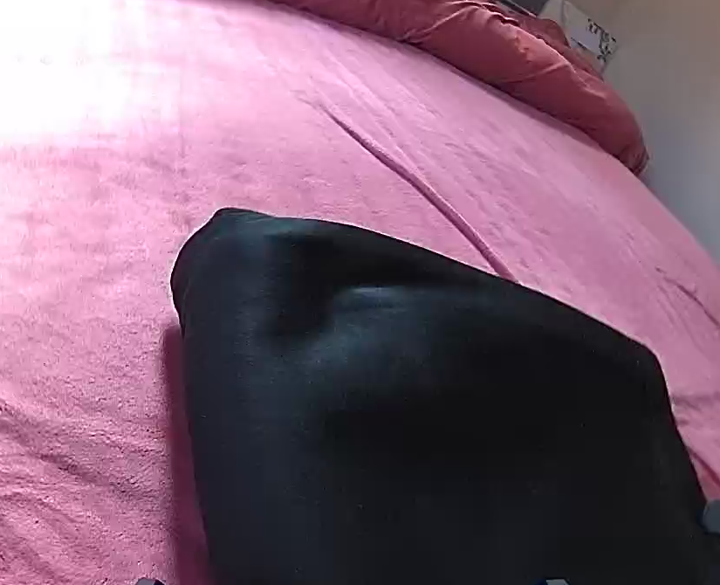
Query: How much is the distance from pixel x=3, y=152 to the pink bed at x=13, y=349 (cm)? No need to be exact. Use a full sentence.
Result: Measured in 3D, the distance from pixel x=3, y=152 to the pink bed at x=13, y=349 is 18 cm.
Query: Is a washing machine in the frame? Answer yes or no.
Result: No
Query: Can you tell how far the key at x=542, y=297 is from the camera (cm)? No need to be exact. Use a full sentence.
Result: I don't see any key in this image.
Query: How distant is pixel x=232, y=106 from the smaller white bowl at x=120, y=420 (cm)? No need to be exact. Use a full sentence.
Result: I can't find the smaller white bowl in this picture.
